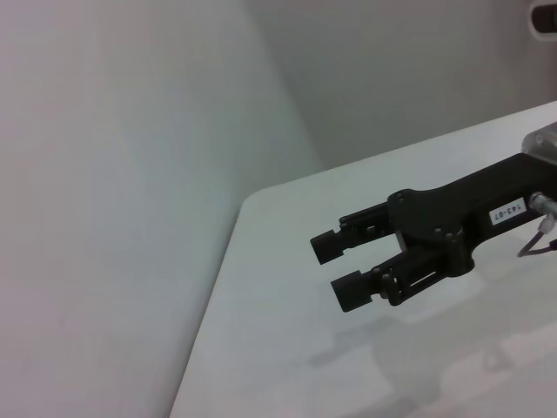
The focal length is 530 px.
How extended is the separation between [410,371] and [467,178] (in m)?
0.13

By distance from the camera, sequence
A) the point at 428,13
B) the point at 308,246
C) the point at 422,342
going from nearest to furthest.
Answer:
the point at 422,342 → the point at 308,246 → the point at 428,13

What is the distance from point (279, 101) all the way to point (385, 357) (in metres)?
0.53

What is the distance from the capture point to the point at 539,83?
33.50 inches

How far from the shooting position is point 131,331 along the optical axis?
1.346 feet

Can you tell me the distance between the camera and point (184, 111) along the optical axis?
0.54m

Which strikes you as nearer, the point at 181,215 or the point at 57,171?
the point at 57,171

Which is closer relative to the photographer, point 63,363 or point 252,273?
point 63,363

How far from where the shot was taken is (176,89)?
0.53 m

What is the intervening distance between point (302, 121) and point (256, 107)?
0.568ft

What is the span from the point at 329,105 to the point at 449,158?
38.2 centimetres

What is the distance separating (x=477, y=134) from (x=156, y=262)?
33.6 cm

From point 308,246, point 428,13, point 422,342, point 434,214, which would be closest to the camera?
point 434,214

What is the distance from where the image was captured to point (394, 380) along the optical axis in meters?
0.35

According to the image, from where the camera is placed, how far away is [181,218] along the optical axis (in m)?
0.50

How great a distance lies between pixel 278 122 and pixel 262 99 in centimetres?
5.4

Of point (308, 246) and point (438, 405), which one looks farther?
point (308, 246)

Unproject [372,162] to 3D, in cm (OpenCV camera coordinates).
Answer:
(10.8, -5.3, 57.2)

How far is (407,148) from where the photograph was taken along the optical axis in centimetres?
56.6

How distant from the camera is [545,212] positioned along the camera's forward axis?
276 millimetres

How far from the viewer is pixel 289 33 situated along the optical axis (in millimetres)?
806

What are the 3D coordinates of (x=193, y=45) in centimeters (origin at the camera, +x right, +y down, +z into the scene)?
(-8.6, -18.2, 58.5)

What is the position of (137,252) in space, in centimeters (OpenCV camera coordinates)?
(-10.9, 3.4, 43.3)
